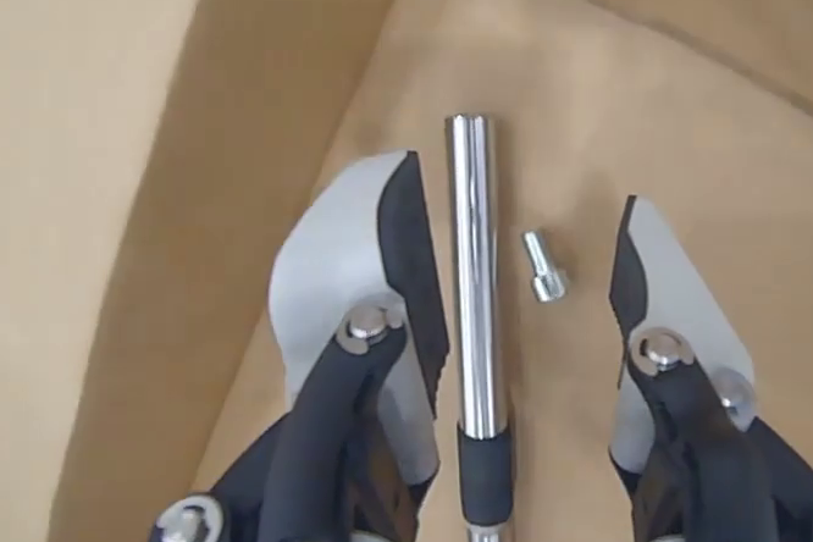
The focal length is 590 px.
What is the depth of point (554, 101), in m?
0.172
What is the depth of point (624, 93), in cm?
16.8
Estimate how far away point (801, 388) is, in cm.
17.8
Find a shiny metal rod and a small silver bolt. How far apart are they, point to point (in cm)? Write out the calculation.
Shiny metal rod: pixel (474, 217), depth: about 17.6 cm
Small silver bolt: pixel (549, 285), depth: about 17.7 cm
Gap across the image: about 3.0 cm
Depth gap = 17.7 - 17.6 = 0.1 cm
Straight-line distance = sqrt(gap across the image^2 + depth gap^2) = sqrt(3.0^2 + 0.1^2) = 3.0 cm
